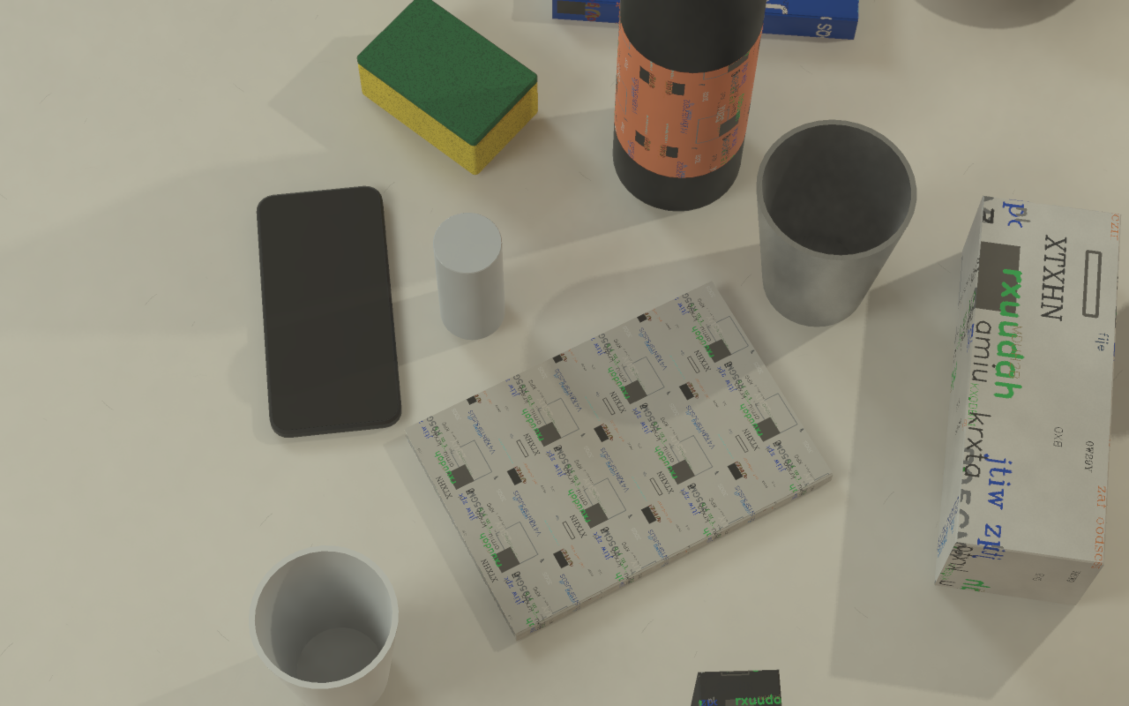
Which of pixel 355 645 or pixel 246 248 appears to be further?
pixel 246 248

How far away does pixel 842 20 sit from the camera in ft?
4.241

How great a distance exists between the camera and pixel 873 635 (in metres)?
1.153

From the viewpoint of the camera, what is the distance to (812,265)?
1140 mm

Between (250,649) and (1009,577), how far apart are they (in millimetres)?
403

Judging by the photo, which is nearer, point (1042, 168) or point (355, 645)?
point (355, 645)

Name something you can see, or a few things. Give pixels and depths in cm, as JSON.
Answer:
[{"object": "book", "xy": [616, 458], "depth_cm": 118.5}, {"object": "cup", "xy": [832, 214], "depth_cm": 122.9}]

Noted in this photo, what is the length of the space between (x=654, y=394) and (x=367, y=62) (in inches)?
10.16

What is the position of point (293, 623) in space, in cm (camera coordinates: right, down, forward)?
(-14.0, 14.0, 111.7)

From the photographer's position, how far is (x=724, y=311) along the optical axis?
1.222m

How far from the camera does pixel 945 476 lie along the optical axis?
1.179m

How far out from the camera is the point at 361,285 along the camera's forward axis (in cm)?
123.0

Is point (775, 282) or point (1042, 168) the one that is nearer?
point (775, 282)

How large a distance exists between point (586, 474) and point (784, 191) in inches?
7.54

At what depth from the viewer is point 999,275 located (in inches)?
45.98

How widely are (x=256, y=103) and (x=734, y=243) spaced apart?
29.7 cm

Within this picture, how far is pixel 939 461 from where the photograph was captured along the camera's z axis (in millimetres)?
1195

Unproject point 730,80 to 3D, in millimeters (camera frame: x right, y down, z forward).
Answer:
(88, -144, 1142)
